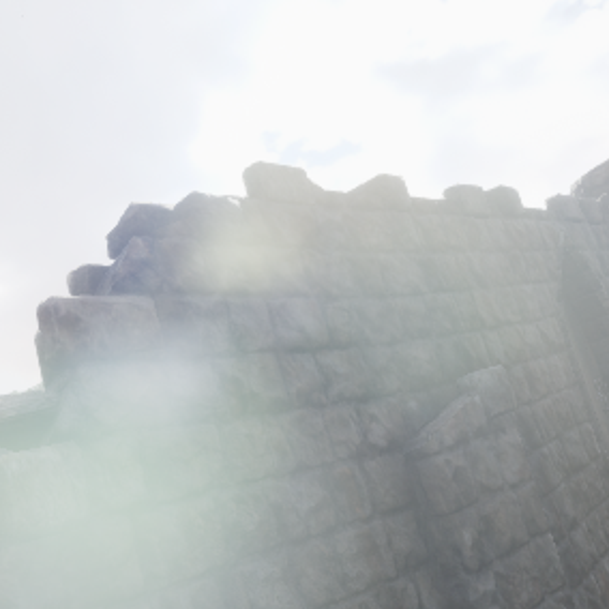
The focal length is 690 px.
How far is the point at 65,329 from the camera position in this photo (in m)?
3.56

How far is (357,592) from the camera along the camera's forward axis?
4557 millimetres

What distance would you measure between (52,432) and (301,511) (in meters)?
1.79

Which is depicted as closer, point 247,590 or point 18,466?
point 18,466

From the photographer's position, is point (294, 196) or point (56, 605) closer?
point (56, 605)

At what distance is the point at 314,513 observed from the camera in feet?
14.8

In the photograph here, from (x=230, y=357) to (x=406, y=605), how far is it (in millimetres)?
2135

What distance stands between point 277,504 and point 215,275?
155cm

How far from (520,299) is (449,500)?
3453mm

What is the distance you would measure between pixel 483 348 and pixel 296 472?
10.2 ft

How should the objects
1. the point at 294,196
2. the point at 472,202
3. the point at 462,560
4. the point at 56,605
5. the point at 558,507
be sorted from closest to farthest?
the point at 56,605
the point at 462,560
the point at 294,196
the point at 558,507
the point at 472,202

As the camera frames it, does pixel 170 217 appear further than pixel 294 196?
No

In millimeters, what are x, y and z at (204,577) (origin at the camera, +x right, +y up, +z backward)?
(-560, -1506, -3712)

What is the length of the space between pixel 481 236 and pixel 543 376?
1654mm

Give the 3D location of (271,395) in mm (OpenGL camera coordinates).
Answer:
(-245, -618, -4610)

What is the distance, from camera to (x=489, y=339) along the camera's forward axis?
7218mm

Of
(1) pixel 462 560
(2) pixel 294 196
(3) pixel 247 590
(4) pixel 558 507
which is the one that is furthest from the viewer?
(4) pixel 558 507

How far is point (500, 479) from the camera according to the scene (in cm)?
587

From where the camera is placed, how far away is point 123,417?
3.67 metres

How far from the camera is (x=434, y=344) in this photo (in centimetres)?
632

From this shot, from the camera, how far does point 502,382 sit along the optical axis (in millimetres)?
6304

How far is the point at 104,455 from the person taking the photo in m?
3.50

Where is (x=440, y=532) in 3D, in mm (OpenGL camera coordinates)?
(973, -1705, -5297)
